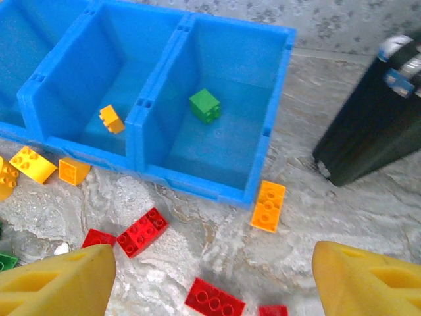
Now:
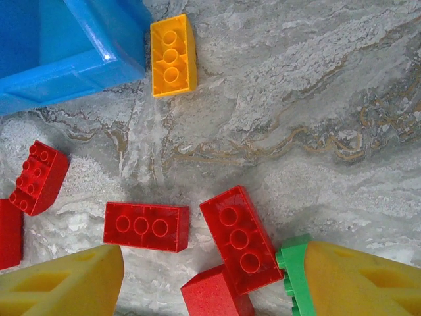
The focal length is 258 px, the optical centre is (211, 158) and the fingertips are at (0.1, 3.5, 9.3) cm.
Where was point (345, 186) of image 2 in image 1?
out of view
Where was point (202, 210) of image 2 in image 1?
[260, 312]
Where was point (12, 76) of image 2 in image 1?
[174, 172]
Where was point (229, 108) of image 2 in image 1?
[288, 250]
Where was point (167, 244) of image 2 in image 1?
out of view
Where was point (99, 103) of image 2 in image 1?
[202, 201]
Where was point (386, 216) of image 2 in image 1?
out of view
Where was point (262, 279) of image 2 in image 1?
out of view
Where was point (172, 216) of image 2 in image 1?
[238, 307]
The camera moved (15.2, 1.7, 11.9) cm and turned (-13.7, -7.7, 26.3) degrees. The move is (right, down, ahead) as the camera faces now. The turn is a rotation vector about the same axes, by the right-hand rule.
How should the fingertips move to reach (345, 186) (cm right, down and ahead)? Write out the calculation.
Same point in image 1: out of view, so can't triangulate
Depth ≈ 17.2 cm
Right of the camera = (x − centre x) × depth / focal length = (345 − 211) × 17.2 / 258 = 8.9 cm
Down from the camera = (y − centre y) × depth / focal length = (186 − 158) × 17.2 / 258 = 1.9 cm
Offset = (right, down, depth) − fingertips = (8.9, 1.9, 17.2) − (0.1, 3.5, 9.3) = (8.8, -1.6, 7.9) cm
Is that point where the fingertips would close? no
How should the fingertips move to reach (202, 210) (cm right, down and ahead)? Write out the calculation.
Same point in image 1: (260, 312)
Lens distortion: small
Without the rotation = (260, 312) rotated by (13.7, 7.7, -26.3) degrees = (338, 203)
Parallax in x = 338 − 202 = 136 px
Pixels from centre = 338 − 211 = 127 px
Depth = (focal length × move right − pixels from centre × move ahead) / parallax = (258 × 15.2 − 127 × 11.9) / 136 = (3921.6 − 1511.3) / 136 = 2410.3 / 136 = 17.7 cm
Right of the camera = (x − centre x) × depth / focal length = (202 − 211) × 17.7 / 258 = -0.6 cm
Down from the camera = (y − centre y) × depth / focal length = (210 − 158) × 17.7 / 258 = 3.6 cm
Offset = (right, down, depth) − fingertips = (-0.6, 3.6, 17.7) − (0.1, 3.5, 9.3) = (-0.7, 0.1, 8.4) cm
Is that point where the fingertips would close? no
